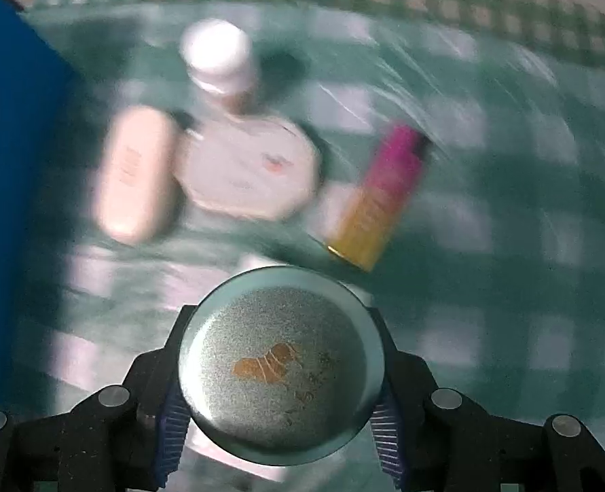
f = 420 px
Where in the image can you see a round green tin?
(283, 372)
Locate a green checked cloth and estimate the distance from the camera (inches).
(602, 250), 8.1 inches
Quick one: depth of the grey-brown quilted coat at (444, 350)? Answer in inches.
not in this picture
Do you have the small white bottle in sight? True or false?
true
